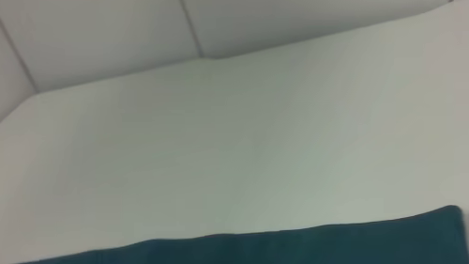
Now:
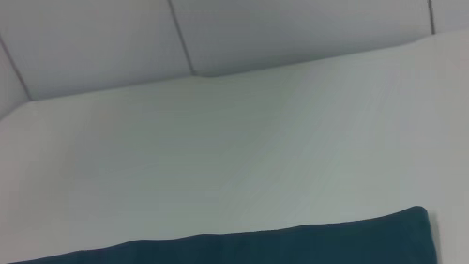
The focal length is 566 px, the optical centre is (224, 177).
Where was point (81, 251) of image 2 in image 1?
[93, 251]
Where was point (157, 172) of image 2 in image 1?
[167, 163]
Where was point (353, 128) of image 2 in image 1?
[370, 108]
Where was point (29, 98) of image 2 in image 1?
[35, 89]
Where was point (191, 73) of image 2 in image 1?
[199, 55]
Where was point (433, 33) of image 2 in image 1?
[451, 0]
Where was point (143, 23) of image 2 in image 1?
[145, 6]
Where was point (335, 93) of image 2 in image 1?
[349, 71]
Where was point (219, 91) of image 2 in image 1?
[228, 74]
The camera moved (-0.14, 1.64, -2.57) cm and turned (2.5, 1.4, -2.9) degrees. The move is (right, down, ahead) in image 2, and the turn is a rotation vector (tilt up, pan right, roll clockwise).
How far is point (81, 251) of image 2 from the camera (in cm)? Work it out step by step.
In image 1: (93, 251)
Lens distortion: small
With the camera's turn undone = (93, 251) rotated by (-2.5, -1.4, 2.9) degrees = (73, 270)
Shift in y = 270 - 251 = 19 px
Pixels from centre = 270 - 177 = 93 px
Depth = (focal length · move down - pixels from centre · move ahead) / shift = (566 · 1.64 - 93 · (-2.57)) / 19 = (928.24 - (-239.01)) / 19 = 1167.25 / 19 = 61.4 cm
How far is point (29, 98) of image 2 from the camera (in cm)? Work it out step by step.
In image 1: (35, 89)
Lens distortion: small
With the camera's turn undone = (35, 89) rotated by (-2.5, -1.4, 2.9) degrees = (25, 104)
Shift in y = 104 - 98 = 6 px, too small to triangulate
Depth by eye ≈ 117.1 cm
